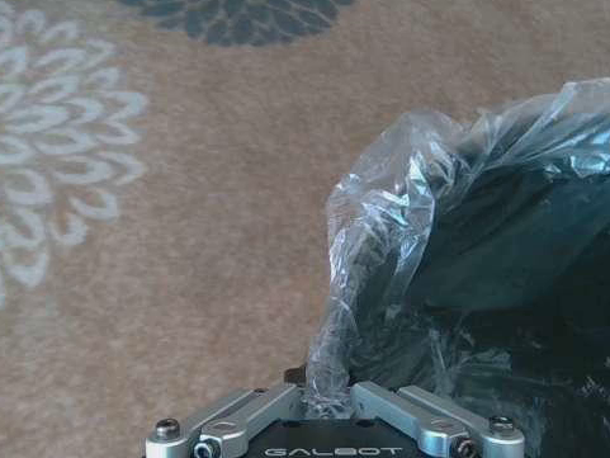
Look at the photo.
Q: Estimate how far from the lens the point at (264, 13) is.
1) 0.697 meters
2) 1.455 meters
A: 1
Q: How far apart are the point at (292, 268) and the point at (213, 385) in real space, point to point?
1) 0.140 meters
2) 0.074 meters
3) 0.039 meters
4) 0.264 meters
A: 1
Q: depth check: the point at (223, 330) vs the point at (156, 50), which is farther
1) the point at (223, 330)
2) the point at (156, 50)
A: 2
Q: How much larger is the depth of the point at (65, 241) than that of the point at (52, 418)?
1) 0.083 meters
2) 0.487 meters
3) 0.150 meters
4) 0.270 meters
A: 1
Q: Do you think the point at (213, 385) or the point at (292, 268) is closer to the camera?
1) the point at (213, 385)
2) the point at (292, 268)
A: 1
Q: What's the length of the vector from the point at (264, 13) to the point at (52, 418)?
1) 0.312 meters
2) 0.173 meters
3) 0.561 meters
4) 1.012 meters
A: 3
